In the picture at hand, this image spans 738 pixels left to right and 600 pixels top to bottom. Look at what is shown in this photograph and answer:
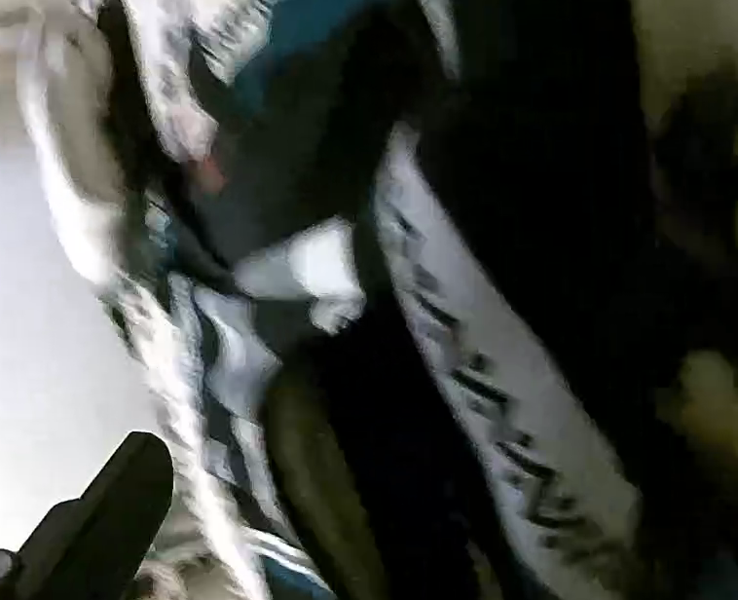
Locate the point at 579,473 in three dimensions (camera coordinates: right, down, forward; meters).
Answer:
(0.032, 0.027, 0.087)

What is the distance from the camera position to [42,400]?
6.710 ft

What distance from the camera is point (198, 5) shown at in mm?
285

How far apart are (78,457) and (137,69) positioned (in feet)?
6.67

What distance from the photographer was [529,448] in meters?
0.09

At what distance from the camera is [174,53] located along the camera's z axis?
14.09 inches

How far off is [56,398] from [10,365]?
227 millimetres

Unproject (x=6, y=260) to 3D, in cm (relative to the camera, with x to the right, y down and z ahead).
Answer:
(-141.8, -12.9, 202.5)

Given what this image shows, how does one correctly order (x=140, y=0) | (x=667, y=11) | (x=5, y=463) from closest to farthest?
1. (x=667, y=11)
2. (x=140, y=0)
3. (x=5, y=463)

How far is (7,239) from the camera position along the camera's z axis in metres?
2.03

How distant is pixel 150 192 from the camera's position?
468mm

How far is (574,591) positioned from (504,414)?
1.61 inches

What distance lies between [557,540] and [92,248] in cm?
54.4

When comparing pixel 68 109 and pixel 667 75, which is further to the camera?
pixel 68 109

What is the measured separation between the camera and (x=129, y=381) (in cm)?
220.2

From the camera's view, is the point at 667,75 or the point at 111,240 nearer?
the point at 667,75

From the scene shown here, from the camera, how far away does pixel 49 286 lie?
6.883 ft
